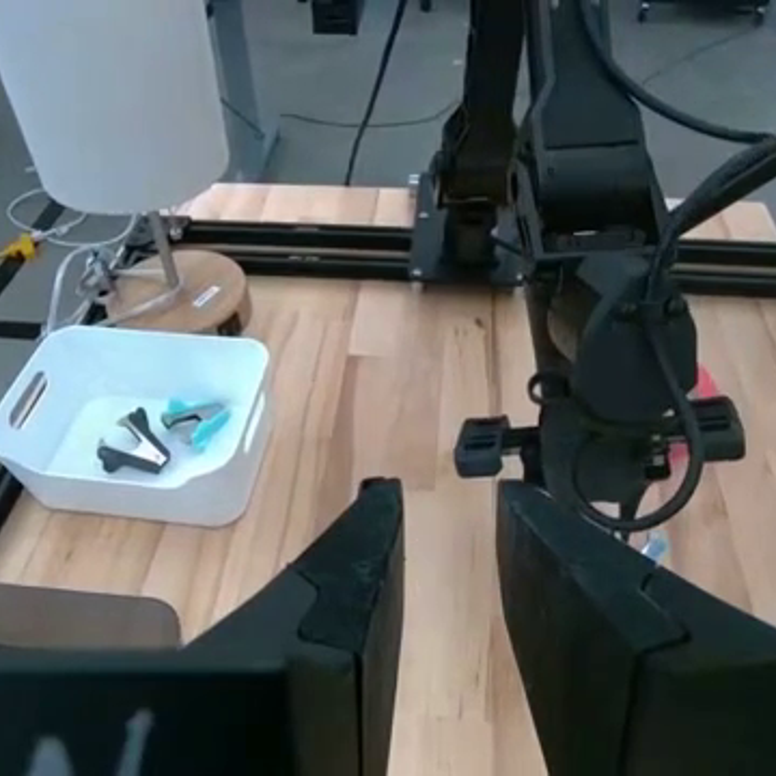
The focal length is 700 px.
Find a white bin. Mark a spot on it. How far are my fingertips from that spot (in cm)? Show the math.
Where the fingertips would meet: pixel (454, 517), depth ≈ 11.0 cm
White bin: pixel (104, 369), depth ≈ 60.9 cm
Forward = object depth - fingertip depth = 60.9 - 11.0 = 49.9 cm
Right of the fingertips ≈ -25.9 cm
Down from the fingertips ≈ -4.1 cm
Total distance = √(forward² + right² + down²) = √(49.9² + (-25.9)² + (-4.1)²) = 56.4 cm
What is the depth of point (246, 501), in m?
0.56
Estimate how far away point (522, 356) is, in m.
0.68
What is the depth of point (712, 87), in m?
2.93
